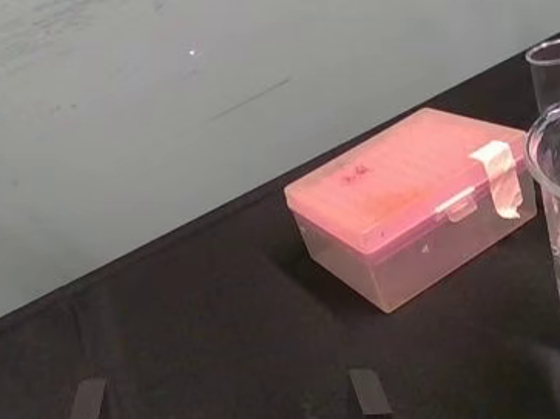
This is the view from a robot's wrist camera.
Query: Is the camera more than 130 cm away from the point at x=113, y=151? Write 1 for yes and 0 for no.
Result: 0
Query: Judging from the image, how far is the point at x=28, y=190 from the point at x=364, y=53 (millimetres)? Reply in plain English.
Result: The vector from the point at x=28, y=190 to the point at x=364, y=53 has a length of 431 mm.
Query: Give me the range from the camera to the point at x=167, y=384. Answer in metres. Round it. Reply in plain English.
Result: The camera is separated from the point at x=167, y=384 by 0.32 m.
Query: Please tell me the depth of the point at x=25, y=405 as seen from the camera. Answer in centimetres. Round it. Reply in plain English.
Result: From the lens, the point at x=25, y=405 is about 35 cm away.
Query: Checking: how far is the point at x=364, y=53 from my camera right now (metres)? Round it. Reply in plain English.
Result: In camera coordinates, the point at x=364, y=53 has a depth of 0.76 m.
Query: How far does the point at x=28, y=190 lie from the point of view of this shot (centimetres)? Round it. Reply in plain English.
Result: The point at x=28, y=190 has a depth from the camera of 64 cm.
